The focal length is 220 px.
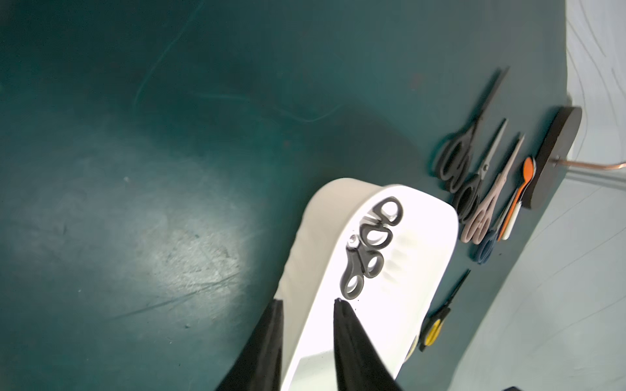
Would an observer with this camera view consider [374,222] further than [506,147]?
No

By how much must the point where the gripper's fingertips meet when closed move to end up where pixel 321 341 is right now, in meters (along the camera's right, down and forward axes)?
(0.013, 0.112, 0.155)

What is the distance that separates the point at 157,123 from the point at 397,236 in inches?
9.69

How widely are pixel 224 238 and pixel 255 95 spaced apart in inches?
3.95

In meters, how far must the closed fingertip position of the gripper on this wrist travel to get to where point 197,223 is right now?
0.102

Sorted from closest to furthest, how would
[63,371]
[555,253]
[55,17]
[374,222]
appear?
1. [55,17]
2. [63,371]
3. [374,222]
4. [555,253]

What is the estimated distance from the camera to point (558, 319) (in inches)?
22.91

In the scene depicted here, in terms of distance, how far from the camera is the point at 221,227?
0.533 feet

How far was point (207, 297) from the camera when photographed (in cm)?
17.3

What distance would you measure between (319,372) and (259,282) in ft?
0.470

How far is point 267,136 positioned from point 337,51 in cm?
8.2

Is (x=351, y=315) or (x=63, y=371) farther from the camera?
(x=63, y=371)

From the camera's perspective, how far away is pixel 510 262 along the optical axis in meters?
0.612

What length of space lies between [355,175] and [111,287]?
200 mm

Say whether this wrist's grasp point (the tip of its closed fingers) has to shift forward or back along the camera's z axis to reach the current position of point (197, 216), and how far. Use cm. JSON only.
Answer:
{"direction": "forward", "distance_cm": 5.6}

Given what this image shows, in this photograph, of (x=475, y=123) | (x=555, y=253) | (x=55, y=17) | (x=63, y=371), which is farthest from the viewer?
(x=555, y=253)

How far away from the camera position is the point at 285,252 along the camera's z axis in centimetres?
19.9

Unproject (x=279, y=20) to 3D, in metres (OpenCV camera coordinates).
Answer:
(-0.020, -0.104, 0.142)

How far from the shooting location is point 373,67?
0.623ft

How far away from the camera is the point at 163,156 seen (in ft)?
0.431

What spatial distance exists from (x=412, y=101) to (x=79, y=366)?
1.086 ft

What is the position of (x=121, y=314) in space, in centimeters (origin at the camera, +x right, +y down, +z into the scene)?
(-12.5, 7.7, 14.5)

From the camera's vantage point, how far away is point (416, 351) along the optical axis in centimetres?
43.9

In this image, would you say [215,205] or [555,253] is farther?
[555,253]

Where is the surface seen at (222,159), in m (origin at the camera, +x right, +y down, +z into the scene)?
(-0.060, -0.020, 0.149)

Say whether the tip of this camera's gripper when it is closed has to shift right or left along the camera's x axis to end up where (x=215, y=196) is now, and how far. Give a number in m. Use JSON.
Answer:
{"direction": "left", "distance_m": 0.067}

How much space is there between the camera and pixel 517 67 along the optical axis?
31.8cm
